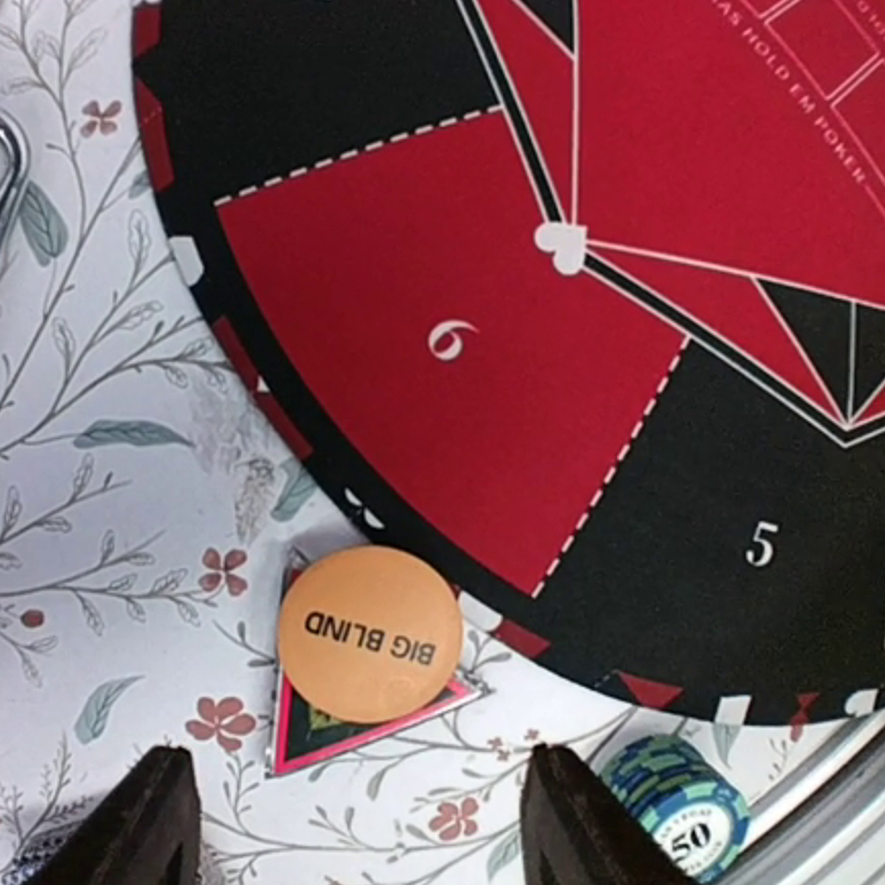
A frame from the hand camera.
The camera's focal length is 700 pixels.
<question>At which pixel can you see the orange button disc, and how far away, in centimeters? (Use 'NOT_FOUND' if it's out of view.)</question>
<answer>(370, 632), 17 cm</answer>
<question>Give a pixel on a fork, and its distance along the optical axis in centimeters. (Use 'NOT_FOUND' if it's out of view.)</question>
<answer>NOT_FOUND</answer>
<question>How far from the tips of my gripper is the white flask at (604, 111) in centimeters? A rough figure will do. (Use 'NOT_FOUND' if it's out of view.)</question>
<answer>NOT_FOUND</answer>
